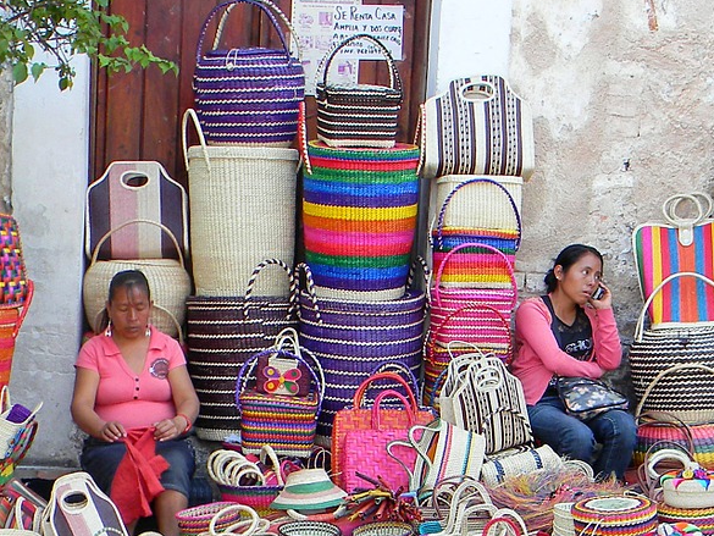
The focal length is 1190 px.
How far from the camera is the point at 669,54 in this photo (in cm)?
521

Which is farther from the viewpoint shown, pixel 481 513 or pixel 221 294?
pixel 221 294

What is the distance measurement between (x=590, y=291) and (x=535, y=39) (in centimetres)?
110

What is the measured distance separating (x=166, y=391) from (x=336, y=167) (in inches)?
42.8

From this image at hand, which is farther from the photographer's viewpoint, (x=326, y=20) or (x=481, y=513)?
(x=326, y=20)

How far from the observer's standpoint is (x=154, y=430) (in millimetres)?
4284

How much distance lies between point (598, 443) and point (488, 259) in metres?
0.83

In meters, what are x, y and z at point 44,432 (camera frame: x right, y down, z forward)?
(-1.28, 0.67, 4.79)

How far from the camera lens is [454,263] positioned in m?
4.78

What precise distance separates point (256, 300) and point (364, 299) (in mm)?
428

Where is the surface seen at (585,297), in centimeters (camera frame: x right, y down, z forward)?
(90, 12, 482)

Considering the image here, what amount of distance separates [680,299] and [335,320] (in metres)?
1.43

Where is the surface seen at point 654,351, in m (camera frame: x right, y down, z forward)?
(1.19, 0.34, 4.87)

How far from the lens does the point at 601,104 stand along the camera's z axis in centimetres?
517

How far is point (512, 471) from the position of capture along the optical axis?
4.27 metres

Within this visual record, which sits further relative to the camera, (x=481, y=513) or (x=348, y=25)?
(x=348, y=25)

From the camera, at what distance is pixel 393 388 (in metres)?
4.64

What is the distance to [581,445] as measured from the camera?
178 inches

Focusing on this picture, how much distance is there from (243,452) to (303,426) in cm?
25

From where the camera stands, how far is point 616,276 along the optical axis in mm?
5224

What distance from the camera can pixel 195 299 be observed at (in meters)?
4.79
